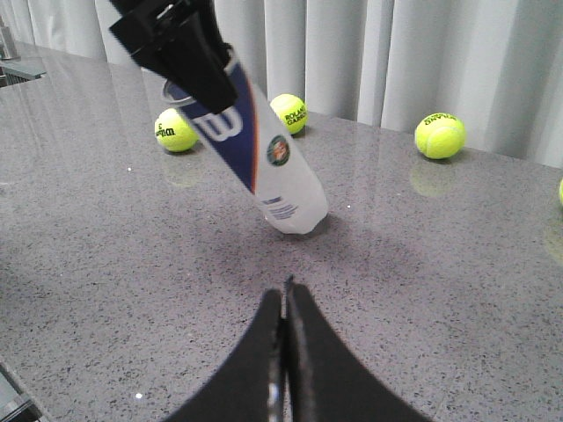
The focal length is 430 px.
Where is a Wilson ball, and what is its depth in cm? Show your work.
Location: (441, 132)
Opposite edges: (440, 112), (440, 158)
Apparent span = 158 - 112 = 46 px
Actual span ≈ 6.6 cm
Depth = focal length × actual span / apparent span = 430 × 6.6 / 46 = 61.7 cm
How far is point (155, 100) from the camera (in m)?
0.921
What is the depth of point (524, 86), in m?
0.618
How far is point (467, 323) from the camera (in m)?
0.375
